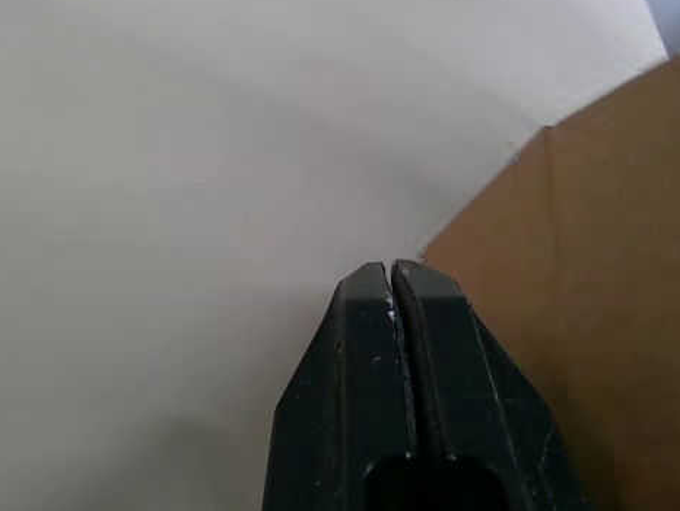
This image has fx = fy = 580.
Along the viewing direction, how far away is point (400,298) (m)? 0.080 m
Tell me how far into the scene point (650,278) sits, measured from the camera. [m] 0.073 m
How much is the distance from point (385,313) to point (400,298) (m)? 0.008 m
